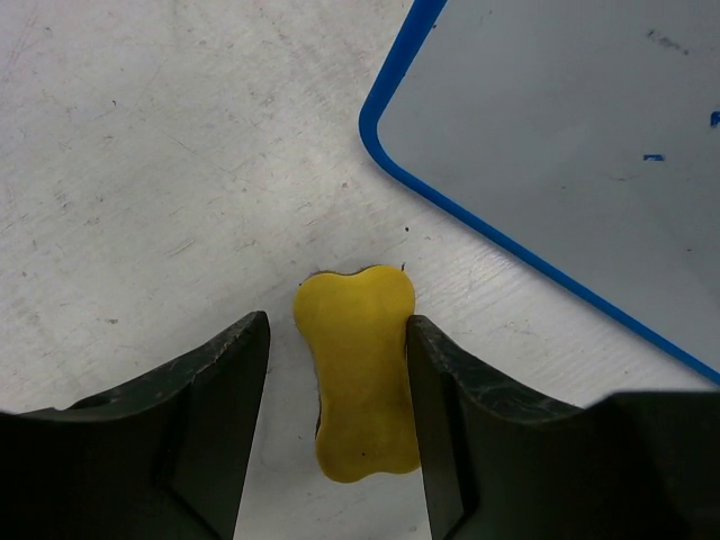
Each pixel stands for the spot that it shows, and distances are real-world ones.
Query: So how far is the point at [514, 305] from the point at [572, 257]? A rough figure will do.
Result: 3 centimeters
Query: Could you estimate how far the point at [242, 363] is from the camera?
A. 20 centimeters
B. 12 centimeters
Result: B
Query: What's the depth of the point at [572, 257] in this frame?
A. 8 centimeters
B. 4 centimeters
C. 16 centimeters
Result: C
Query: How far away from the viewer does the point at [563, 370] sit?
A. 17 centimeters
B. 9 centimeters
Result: A
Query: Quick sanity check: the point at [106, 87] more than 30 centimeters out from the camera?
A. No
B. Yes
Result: A
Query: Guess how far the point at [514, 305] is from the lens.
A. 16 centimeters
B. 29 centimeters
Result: A
